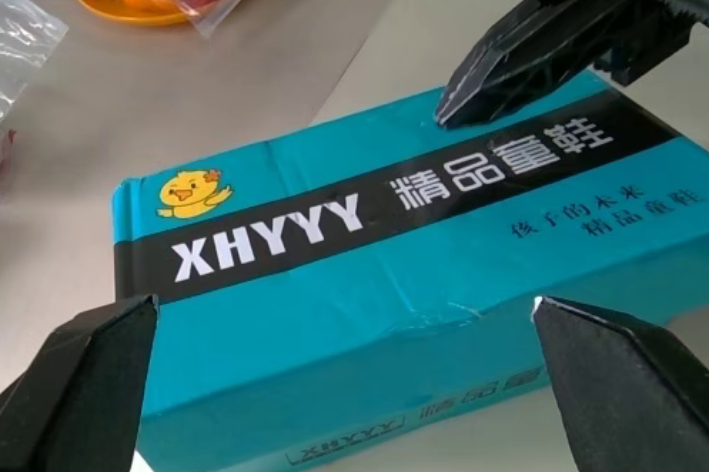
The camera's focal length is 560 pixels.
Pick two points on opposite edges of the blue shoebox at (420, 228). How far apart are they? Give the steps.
Real span ≈ 14.0 cm
Edges: (384, 106), (474, 408)
Span in pixels = sqrt((474 - 384)^2 + (408 - 106)^2) = 315 px
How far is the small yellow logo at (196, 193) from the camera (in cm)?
24.9
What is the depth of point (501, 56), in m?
0.197
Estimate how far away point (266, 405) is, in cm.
18.3
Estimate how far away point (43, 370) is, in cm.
7.1
